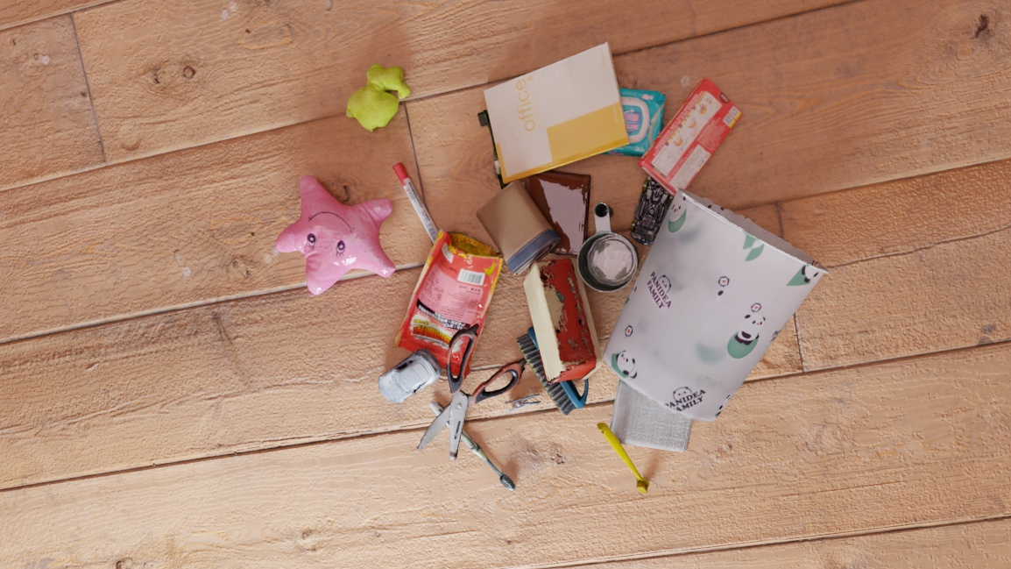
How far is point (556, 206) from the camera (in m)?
1.178
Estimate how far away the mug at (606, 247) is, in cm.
115.1
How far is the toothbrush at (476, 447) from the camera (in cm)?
126.0
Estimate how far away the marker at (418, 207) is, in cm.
123.0
